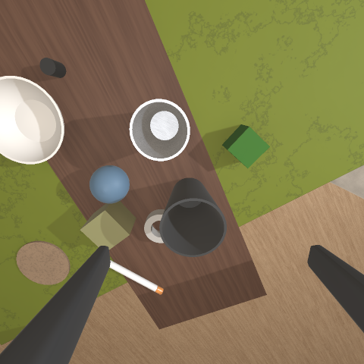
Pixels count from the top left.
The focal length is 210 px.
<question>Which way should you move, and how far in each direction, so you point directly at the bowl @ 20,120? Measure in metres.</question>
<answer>left by 0.243, up by 0.050</answer>
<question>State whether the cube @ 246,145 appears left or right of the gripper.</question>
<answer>right</answer>
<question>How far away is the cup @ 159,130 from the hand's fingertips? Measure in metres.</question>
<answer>0.247</answer>
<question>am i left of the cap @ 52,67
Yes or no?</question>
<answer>no</answer>
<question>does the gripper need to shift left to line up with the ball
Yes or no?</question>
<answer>yes</answer>
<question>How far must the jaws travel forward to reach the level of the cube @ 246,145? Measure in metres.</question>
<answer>0.204</answer>
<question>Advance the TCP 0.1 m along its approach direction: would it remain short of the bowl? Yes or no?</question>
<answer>yes</answer>
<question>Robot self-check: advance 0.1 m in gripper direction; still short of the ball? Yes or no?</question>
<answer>yes</answer>
